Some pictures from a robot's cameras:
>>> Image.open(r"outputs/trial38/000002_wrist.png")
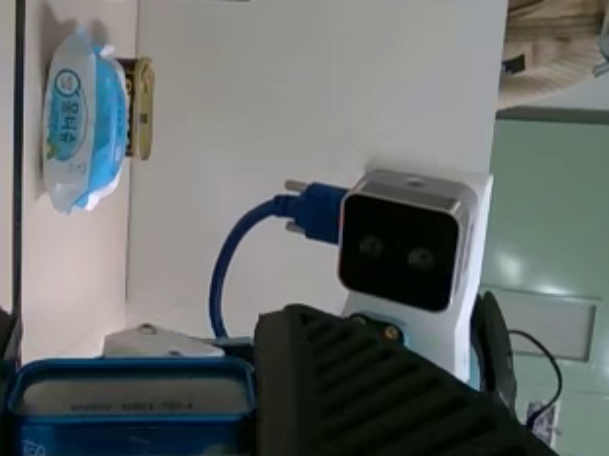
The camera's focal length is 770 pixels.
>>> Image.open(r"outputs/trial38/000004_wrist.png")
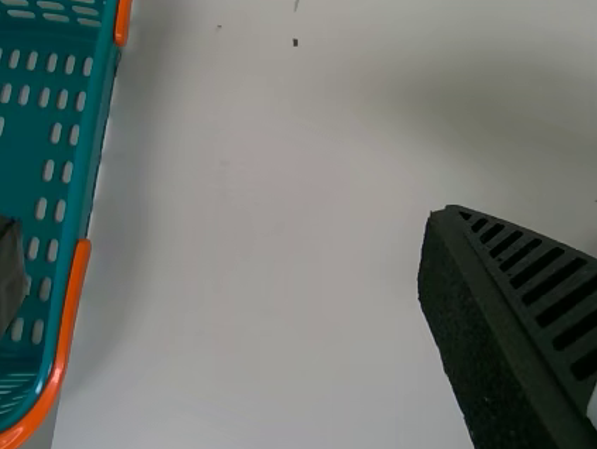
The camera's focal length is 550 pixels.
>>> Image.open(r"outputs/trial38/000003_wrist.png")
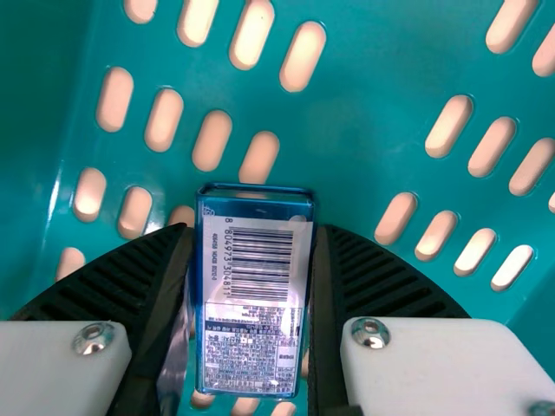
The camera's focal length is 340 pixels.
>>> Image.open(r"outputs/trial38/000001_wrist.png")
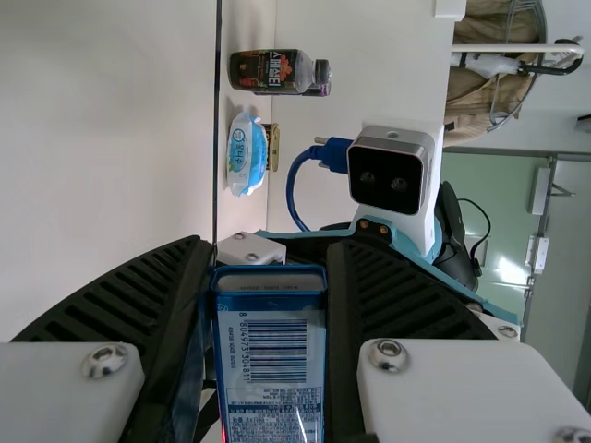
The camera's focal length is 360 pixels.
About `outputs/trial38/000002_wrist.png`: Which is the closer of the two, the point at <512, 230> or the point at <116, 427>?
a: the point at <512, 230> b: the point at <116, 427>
b
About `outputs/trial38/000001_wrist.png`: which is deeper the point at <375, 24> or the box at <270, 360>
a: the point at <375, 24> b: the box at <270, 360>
a
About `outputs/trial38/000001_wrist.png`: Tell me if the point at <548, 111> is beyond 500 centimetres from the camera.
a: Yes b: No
b
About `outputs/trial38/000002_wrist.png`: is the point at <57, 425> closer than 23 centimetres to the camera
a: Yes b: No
a
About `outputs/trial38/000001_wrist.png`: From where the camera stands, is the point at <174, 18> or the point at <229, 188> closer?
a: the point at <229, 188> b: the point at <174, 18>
b
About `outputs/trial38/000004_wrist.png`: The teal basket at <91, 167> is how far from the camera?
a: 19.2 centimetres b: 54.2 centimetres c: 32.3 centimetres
c
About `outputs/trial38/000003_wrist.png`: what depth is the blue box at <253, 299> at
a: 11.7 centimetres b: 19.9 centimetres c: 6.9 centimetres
a
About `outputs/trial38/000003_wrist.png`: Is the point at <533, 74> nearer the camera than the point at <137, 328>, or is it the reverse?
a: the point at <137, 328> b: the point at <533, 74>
a
